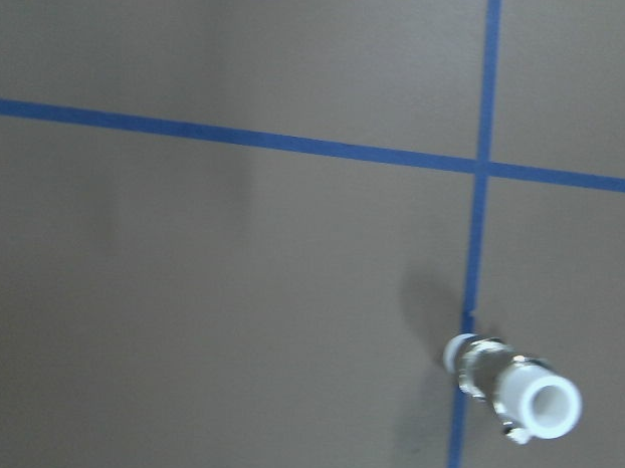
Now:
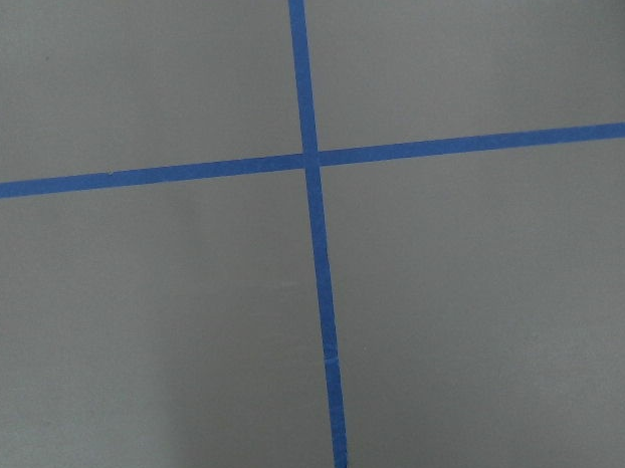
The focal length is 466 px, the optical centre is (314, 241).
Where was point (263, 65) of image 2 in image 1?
out of view
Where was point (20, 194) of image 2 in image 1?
out of view
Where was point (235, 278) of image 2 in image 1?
out of view
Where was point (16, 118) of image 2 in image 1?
out of view
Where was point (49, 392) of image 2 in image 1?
out of view
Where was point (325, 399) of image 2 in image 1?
out of view
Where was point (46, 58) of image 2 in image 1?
out of view
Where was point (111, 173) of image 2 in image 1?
out of view
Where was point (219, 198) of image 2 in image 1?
out of view
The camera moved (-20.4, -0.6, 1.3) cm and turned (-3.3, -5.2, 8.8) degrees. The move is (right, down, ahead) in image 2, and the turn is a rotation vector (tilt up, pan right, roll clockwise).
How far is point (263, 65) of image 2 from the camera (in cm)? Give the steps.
In image 1: out of view, so can't triangulate
Depth: about 30.6 cm
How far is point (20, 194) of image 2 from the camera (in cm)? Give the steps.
In image 1: out of view, so can't triangulate
Depth: about 30.9 cm
